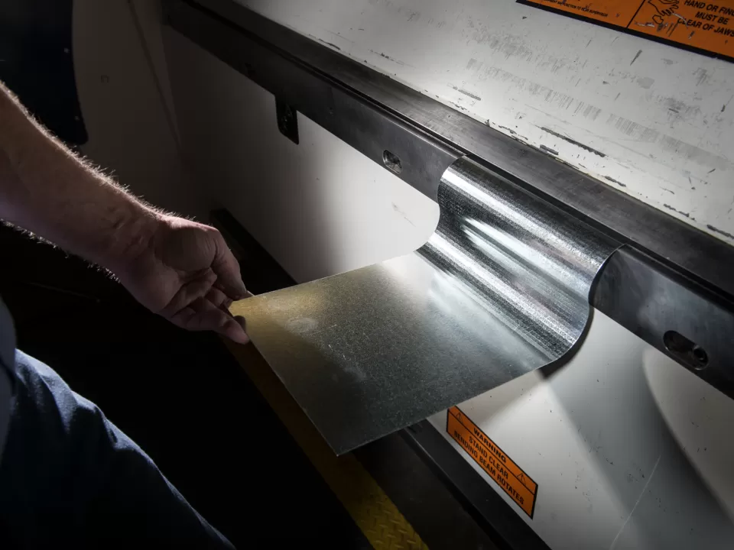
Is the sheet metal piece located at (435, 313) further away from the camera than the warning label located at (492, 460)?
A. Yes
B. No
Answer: B
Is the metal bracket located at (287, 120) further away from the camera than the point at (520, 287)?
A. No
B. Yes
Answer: B
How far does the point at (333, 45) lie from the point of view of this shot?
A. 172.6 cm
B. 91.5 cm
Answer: B
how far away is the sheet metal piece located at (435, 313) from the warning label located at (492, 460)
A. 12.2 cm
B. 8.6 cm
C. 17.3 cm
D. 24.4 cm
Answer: D
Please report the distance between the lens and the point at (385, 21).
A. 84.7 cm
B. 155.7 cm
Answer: A
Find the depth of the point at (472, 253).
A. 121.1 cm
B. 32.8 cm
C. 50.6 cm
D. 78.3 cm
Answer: D
